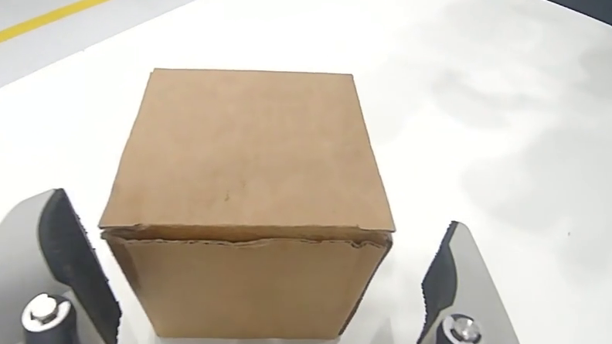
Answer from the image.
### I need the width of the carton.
8.1 centimeters

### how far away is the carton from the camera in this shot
10.6 centimeters

